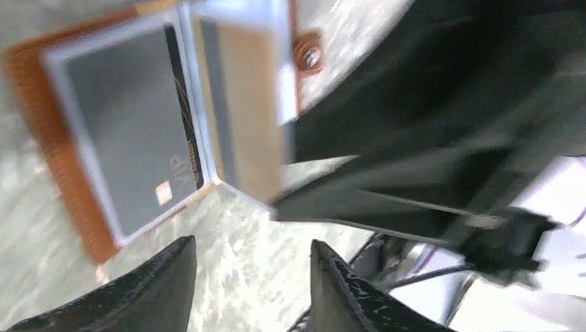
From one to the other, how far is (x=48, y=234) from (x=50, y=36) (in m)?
0.082

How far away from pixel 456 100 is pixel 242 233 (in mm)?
178

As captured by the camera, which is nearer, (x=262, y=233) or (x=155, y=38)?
(x=155, y=38)

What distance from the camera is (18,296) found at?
0.580ft

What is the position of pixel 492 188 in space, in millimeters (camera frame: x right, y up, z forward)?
(74, -9, 166)

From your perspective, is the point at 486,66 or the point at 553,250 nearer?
the point at 486,66

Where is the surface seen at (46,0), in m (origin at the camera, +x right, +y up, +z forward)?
(-0.091, 0.061, 0.158)

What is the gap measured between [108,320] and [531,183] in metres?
0.153

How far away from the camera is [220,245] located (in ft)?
0.896

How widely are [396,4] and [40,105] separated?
292 mm

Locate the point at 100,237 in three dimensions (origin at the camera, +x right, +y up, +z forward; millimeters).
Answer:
(-89, -33, 194)

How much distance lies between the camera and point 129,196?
20.1cm

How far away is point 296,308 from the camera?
0.380 metres

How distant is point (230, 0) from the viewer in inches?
8.71

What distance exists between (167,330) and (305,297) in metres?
0.296

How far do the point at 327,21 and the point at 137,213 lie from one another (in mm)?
178

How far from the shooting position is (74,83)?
0.172m

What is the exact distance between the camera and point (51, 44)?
0.163m

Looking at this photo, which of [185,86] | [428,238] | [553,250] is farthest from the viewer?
[553,250]

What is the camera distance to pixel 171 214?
0.760 feet

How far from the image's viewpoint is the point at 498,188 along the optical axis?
0.166m

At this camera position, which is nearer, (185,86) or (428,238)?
(428,238)

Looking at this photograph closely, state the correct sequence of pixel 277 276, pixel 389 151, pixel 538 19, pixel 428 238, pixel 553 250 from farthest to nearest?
pixel 553 250
pixel 277 276
pixel 428 238
pixel 389 151
pixel 538 19
